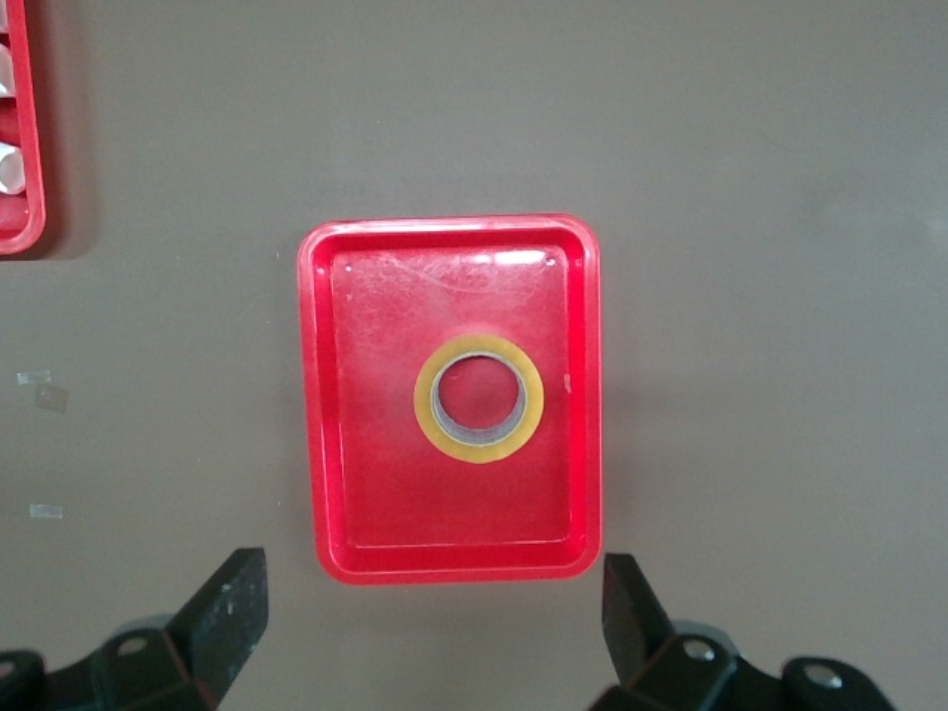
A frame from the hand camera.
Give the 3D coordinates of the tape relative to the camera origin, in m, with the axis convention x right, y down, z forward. 0.000, 0.038, 0.547
